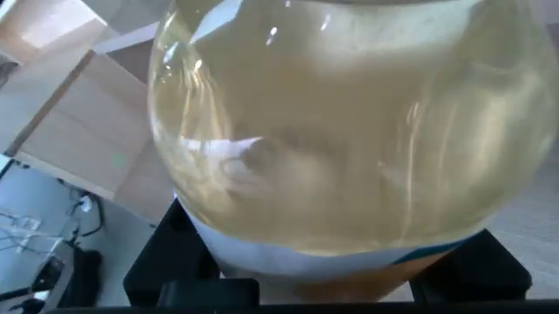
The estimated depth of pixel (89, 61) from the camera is 71 centimeters.
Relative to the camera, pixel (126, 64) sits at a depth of 77 centimeters.
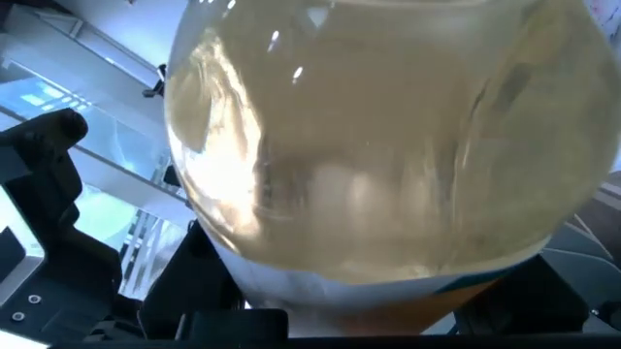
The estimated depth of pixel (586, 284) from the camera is 92 centimeters.
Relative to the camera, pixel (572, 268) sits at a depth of 97 centimeters.
